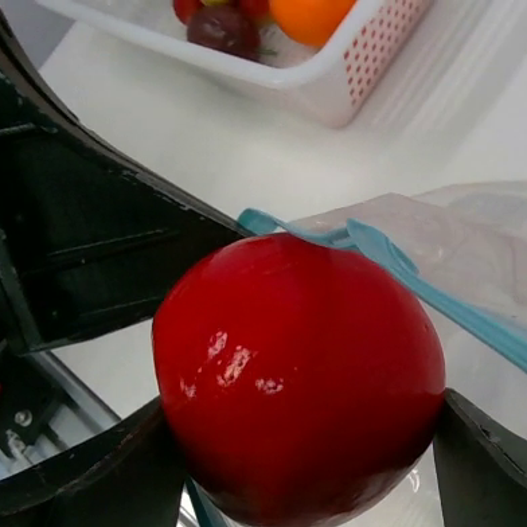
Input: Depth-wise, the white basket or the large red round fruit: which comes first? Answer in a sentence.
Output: That's the large red round fruit.
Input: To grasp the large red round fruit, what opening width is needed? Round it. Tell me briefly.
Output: About 7 cm, judging by the image.
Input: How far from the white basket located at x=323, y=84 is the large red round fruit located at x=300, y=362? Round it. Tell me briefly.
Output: Around 29 cm.
